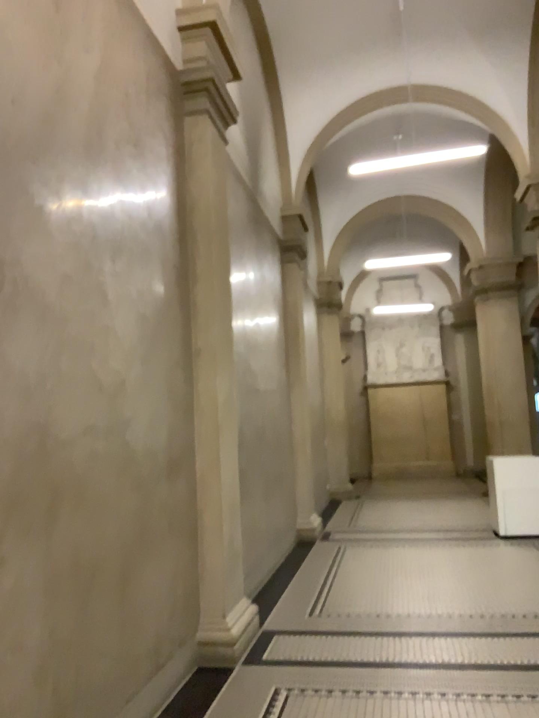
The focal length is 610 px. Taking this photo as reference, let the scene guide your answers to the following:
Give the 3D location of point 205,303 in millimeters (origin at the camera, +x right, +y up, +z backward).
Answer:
(-483, 398, -4457)

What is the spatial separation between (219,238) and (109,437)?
81.8 inches

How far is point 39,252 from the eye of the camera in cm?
254

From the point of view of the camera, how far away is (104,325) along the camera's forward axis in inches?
122

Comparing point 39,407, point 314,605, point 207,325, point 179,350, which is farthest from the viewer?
point 314,605

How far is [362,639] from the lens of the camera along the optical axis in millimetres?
4270

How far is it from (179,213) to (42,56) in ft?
5.68

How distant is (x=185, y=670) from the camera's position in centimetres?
383

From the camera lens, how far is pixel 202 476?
4.32m

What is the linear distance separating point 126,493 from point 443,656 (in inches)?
92.8

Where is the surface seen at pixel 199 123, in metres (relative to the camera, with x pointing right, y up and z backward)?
(-0.55, 1.81, -4.68)

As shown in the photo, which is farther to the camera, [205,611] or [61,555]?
[205,611]

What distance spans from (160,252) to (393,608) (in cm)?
317

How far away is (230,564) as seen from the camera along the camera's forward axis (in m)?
4.51

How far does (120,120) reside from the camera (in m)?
3.47

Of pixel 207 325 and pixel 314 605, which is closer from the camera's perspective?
pixel 207 325

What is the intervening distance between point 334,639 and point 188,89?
419cm

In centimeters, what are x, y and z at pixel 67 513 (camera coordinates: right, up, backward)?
(-88, -68, -262)

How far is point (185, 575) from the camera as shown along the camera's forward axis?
13.3 feet

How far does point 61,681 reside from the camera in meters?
2.48

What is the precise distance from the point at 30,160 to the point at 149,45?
1.93 meters

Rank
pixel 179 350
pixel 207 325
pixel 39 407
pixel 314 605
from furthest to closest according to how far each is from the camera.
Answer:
1. pixel 314 605
2. pixel 207 325
3. pixel 179 350
4. pixel 39 407
